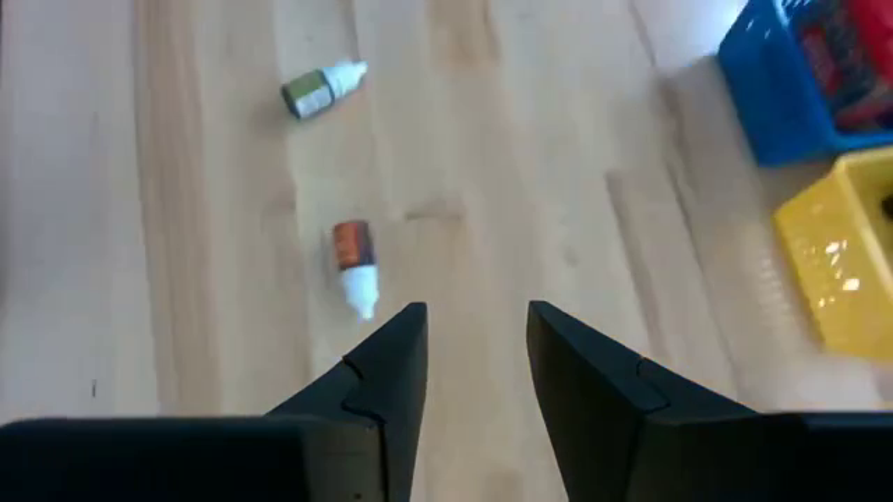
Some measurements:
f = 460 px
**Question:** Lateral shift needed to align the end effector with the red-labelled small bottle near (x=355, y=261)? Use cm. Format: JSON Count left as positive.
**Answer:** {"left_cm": 5}

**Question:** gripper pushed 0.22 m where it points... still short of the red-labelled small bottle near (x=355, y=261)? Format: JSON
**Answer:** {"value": false}

